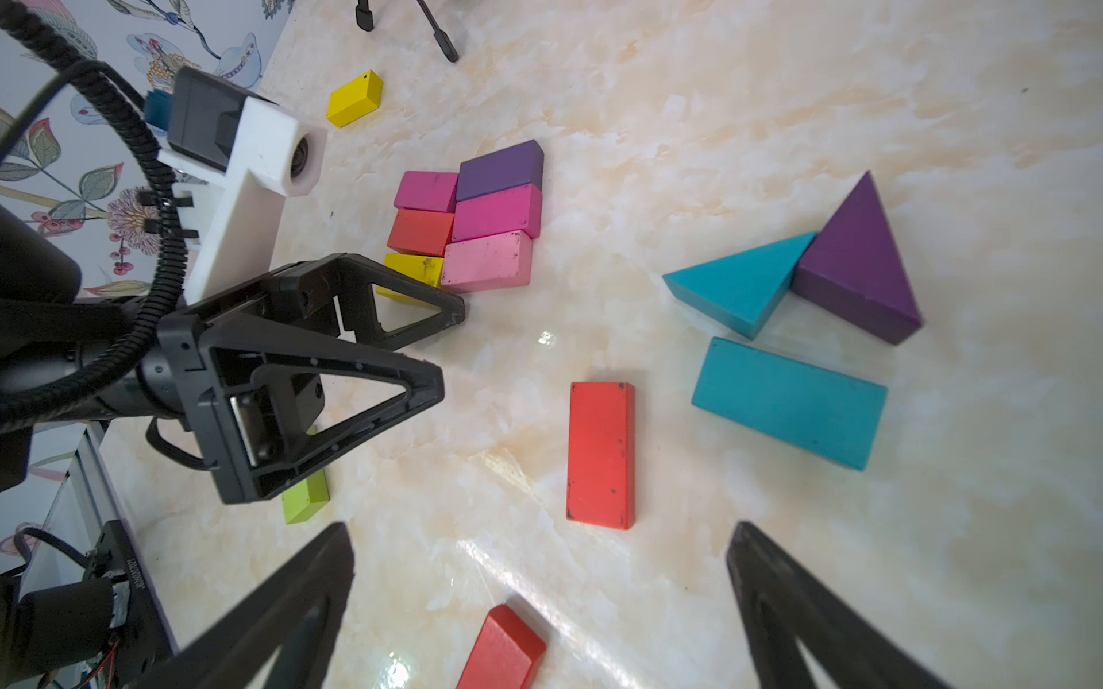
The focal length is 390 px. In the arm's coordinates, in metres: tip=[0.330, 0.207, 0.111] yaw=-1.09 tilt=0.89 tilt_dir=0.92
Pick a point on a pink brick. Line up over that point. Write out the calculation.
Pink brick: at (489, 259)
Where the gripper would land: (633, 514)
Error right in the image ~ -0.080 m
Error up in the image ~ 0.133 m
Image right, in the arm's axes = (cos(yaw), sin(yaw)) = (cos(-1.09), sin(-1.09)) = (0.462, -0.887)
Image up, in the arm's axes = (-sin(yaw), cos(yaw)) = (0.887, 0.462)
Move = error right * image right + error up * image up = -0.080 * (0.462, -0.887) + 0.133 * (0.887, 0.462) = (0.081, 0.132) m
New position = tip + move = (0.330, 0.207) + (0.081, 0.132) = (0.411, 0.339) m
Length of the move = sqrt(0.081**2 + 0.132**2) = 0.155 m
Lined up before moving (within 0.02 m)? 0.155 >= 0.02, so no
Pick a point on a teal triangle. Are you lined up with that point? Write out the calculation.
Teal triangle: at (736, 285)
Where the gripper would land: (633, 514)
Error right in the image ~ 0.053 m
Error up in the image ~ 0.083 m
Image right, in the arm's axes = (cos(yaw), sin(yaw)) = (cos(-1.09), sin(-1.09)) = (0.462, -0.887)
Image up, in the arm's axes = (-sin(yaw), cos(yaw)) = (0.887, 0.462)
Move = error right * image right + error up * image up = 0.053 * (0.462, -0.887) + 0.083 * (0.887, 0.462) = (0.098, -0.009) m
New position = tip + move = (0.330, 0.207) + (0.098, -0.009) = (0.428, 0.198) m
Length of the move = sqrt(0.098**2 + (-0.009)**2) = 0.098 m
Lined up (within 0.02 m)? 0.098 >= 0.02, so no
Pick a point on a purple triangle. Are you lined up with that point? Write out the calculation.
Purple triangle: at (854, 268)
Where the gripper would land: (633, 514)
Error right in the image ~ 0.091 m
Error up in the image ~ 0.082 m
Image right, in the arm's axes = (cos(yaw), sin(yaw)) = (cos(-1.09), sin(-1.09)) = (0.462, -0.887)
Image up, in the arm's axes = (-sin(yaw), cos(yaw)) = (0.887, 0.462)
Move = error right * image right + error up * image up = 0.091 * (0.462, -0.887) + 0.082 * (0.887, 0.462) = (0.115, -0.043) m
New position = tip + move = (0.330, 0.207) + (0.115, -0.043) = (0.445, 0.164) m
Length of the move = sqrt(0.115**2 + (-0.043)**2) = 0.123 m
Lined up (within 0.02 m)? 0.123 >= 0.02, so no
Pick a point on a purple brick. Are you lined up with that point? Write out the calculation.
Purple brick: at (501, 170)
Where the gripper would land: (633, 514)
Error right in the image ~ -0.072 m
Error up in the image ~ 0.190 m
Image right, in the arm's axes = (cos(yaw), sin(yaw)) = (cos(-1.09), sin(-1.09)) = (0.462, -0.887)
Image up, in the arm's axes = (-sin(yaw), cos(yaw)) = (0.887, 0.462)
Move = error right * image right + error up * image up = -0.072 * (0.462, -0.887) + 0.190 * (0.887, 0.462) = (0.135, 0.152) m
New position = tip + move = (0.330, 0.207) + (0.135, 0.152) = (0.465, 0.359) m
Length of the move = sqrt(0.135**2 + 0.152**2) = 0.203 m
Lined up (within 0.02 m)? 0.203 >= 0.02, so no
